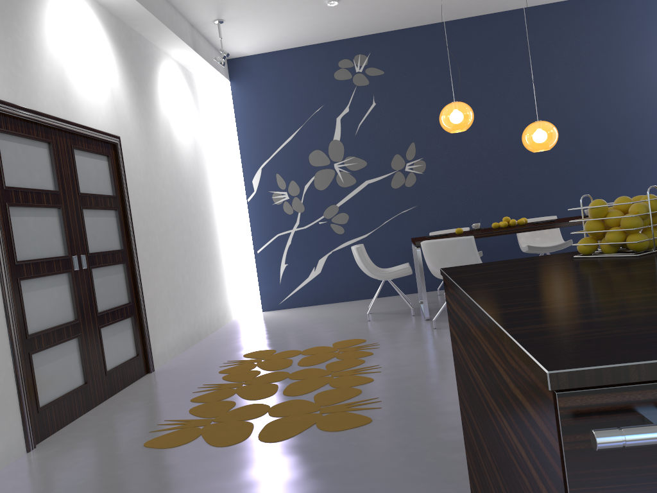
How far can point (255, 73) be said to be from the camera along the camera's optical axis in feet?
25.4

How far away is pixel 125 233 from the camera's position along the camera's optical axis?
483 centimetres

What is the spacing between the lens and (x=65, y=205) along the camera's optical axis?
3.98 metres

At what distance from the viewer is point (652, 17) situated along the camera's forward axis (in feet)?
23.5

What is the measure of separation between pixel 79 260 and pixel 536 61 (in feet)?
19.9

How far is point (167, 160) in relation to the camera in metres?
5.94

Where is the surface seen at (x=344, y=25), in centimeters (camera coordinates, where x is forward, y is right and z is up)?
(710, 20, 275)

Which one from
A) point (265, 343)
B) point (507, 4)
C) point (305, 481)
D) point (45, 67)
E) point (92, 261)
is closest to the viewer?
point (305, 481)

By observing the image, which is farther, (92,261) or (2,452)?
(92,261)

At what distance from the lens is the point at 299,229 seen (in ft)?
25.5

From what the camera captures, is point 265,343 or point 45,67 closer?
point 45,67

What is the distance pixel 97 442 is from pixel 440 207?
5405 millimetres

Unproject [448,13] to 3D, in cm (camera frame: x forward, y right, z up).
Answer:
(717, 151, 293)

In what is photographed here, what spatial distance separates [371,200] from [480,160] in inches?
59.8

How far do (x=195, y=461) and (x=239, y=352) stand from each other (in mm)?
2546

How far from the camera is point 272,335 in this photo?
5.95 metres

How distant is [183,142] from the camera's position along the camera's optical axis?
652cm

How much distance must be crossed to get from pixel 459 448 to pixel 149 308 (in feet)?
11.0

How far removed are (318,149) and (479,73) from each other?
2325 millimetres

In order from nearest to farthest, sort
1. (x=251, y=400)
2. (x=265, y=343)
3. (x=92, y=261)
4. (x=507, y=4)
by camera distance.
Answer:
(x=251, y=400)
(x=92, y=261)
(x=265, y=343)
(x=507, y=4)

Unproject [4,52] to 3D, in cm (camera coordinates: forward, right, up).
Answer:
(351, -200, 120)

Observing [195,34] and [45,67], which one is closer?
[45,67]

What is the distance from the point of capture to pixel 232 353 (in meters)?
5.29
